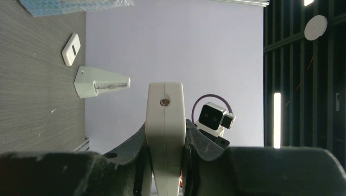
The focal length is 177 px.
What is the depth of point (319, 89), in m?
1.93
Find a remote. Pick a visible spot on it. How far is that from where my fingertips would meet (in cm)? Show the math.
Where the fingertips would meet: pixel (168, 120), depth ≈ 14.9 cm
Remote: pixel (165, 123), depth ≈ 9.2 cm
Ahead = object depth - fingertip depth = 9.2 - 14.9 = -5.7 cm
Right of the fingertips ≈ -0.1 cm
Down from the fingertips ≈ -0.5 cm
Straight-line distance = √(ahead² + right² + down²) = √((-5.7)² + (-0.1)² + (-0.5)²) = 5.7 cm
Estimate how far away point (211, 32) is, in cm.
92.4
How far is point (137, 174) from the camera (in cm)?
6.5
